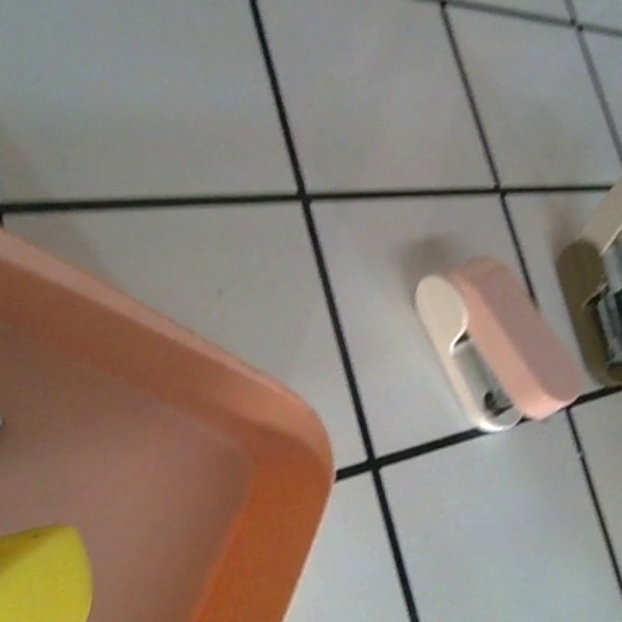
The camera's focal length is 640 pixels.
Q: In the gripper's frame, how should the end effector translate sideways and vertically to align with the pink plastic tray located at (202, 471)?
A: left 5.9 cm, down 5.2 cm
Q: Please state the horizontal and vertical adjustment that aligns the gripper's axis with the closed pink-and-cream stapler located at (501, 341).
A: right 3.6 cm, down 3.2 cm
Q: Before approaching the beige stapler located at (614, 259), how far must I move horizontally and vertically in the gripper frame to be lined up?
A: right 9.6 cm, down 2.7 cm
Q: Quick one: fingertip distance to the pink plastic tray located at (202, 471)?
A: 11.4 cm
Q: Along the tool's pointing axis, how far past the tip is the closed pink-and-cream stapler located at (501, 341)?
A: 13.0 cm
